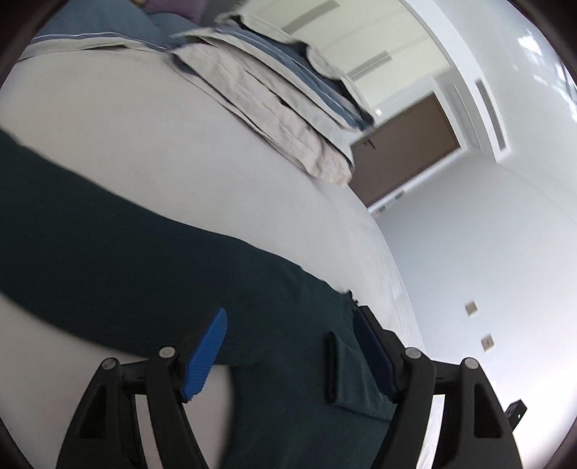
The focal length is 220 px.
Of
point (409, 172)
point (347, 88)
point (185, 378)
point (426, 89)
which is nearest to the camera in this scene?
point (185, 378)

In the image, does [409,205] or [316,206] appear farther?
[409,205]

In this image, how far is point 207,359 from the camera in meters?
0.082

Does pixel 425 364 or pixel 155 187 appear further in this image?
pixel 155 187

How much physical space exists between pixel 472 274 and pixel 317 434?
1824 mm

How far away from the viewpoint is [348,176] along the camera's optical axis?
0.651m

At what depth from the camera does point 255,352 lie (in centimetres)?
17.2

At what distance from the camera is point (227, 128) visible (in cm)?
40.1

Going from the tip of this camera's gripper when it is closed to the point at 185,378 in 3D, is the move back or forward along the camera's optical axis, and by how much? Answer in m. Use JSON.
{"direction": "back", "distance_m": 0.070}

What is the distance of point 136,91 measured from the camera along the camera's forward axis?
0.733 ft

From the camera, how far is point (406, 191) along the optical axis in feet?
8.340

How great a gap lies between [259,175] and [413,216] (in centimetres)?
234.4

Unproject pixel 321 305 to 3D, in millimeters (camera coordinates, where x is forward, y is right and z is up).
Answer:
(298, 46, -77)

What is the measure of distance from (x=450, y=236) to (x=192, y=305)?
2197 millimetres

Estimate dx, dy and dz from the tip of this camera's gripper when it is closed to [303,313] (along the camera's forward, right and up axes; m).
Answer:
(0.120, 0.018, -0.040)

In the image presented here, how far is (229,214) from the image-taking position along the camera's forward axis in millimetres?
266

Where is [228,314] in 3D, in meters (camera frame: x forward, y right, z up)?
(0.175, -0.050, -0.054)

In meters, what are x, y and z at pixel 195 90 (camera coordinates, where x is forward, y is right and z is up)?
(0.382, -0.216, 0.370)

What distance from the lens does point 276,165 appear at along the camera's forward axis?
1.650 feet

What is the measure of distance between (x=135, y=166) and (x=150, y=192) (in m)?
0.039

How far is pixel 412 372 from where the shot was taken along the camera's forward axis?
2.33 inches

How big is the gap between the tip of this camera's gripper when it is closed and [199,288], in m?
0.079

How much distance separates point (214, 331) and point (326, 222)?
493 mm

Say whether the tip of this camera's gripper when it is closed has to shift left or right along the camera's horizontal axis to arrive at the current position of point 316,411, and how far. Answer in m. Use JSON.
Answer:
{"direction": "right", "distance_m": 0.028}

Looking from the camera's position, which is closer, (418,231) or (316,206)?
(316,206)

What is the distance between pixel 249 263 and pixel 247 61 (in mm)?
567

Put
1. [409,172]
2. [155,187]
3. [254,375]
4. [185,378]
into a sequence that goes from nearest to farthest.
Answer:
[185,378] → [254,375] → [155,187] → [409,172]
